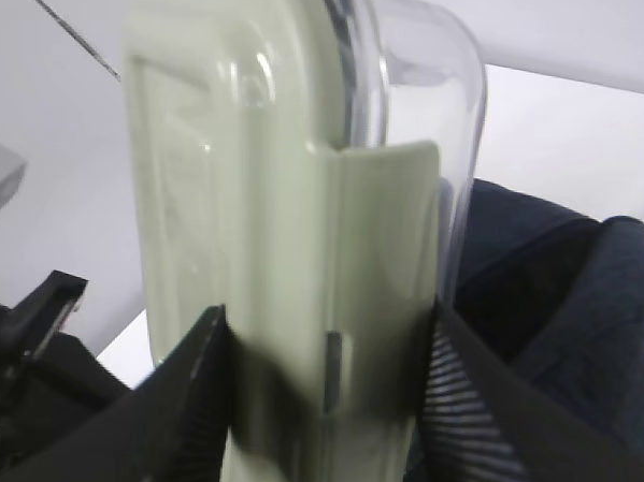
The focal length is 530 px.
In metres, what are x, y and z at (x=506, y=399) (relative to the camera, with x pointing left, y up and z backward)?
(-0.027, -0.024, -0.079)

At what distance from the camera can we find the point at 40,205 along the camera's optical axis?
0.616m

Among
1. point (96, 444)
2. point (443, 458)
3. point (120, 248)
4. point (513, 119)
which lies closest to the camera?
point (96, 444)

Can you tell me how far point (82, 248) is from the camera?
0.660 metres

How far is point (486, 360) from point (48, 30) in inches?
23.88

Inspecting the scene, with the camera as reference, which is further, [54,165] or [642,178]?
[54,165]

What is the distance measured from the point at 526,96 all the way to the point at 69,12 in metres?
0.482

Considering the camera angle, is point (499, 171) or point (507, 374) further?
point (499, 171)

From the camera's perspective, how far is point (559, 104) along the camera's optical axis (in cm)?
49.8

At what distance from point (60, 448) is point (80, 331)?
27.54 inches

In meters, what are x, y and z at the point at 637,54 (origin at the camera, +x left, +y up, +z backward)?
(-0.264, 0.157, -0.437)

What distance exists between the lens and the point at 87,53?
57.8cm

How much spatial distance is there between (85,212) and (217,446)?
2.025 feet

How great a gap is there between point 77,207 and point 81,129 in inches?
3.75

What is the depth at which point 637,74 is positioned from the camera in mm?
451

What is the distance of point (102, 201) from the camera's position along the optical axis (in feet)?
2.134

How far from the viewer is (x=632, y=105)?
1.462 feet

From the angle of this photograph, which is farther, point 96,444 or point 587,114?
point 587,114

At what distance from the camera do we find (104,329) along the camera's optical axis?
720mm

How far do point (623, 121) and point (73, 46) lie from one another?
1.794ft

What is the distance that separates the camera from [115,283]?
0.702 metres

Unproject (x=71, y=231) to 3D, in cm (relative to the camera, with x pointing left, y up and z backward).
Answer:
(30.2, 1.2, -64.6)

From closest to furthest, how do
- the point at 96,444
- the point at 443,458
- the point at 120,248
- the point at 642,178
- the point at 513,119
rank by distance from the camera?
the point at 96,444, the point at 443,458, the point at 642,178, the point at 513,119, the point at 120,248
